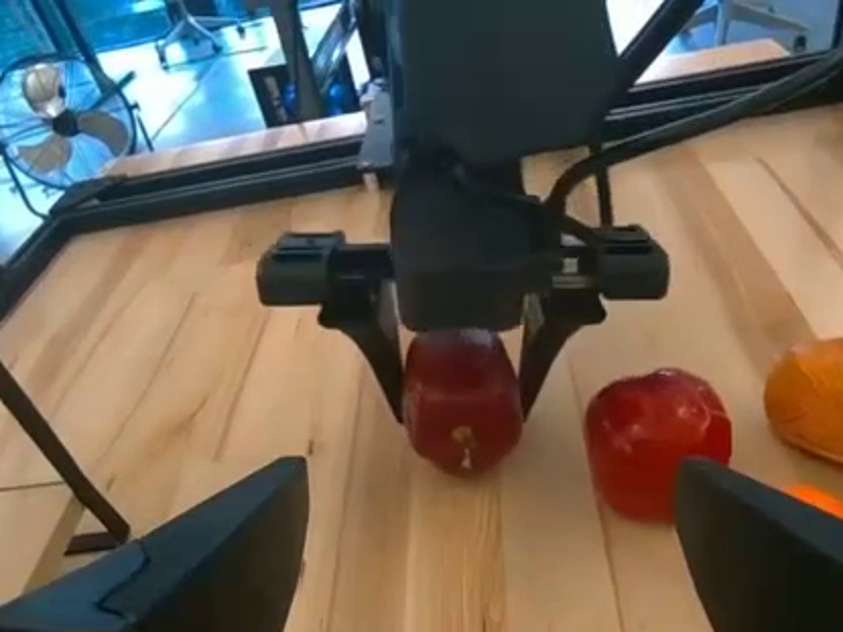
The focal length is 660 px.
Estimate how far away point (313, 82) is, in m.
2.123
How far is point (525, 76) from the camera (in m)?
0.183
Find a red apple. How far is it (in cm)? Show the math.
Location: (657, 423)
Opposite edges: (602, 495), (704, 381)
Size in the image = √((704 − 602)² + (495 − 381)²) = 153 px
True size ≈ 6.5 cm
Distance = focal length × true size ÷ size in the image = 660 × 6.5 ÷ 153 = 28.0 cm
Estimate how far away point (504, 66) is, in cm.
18.1
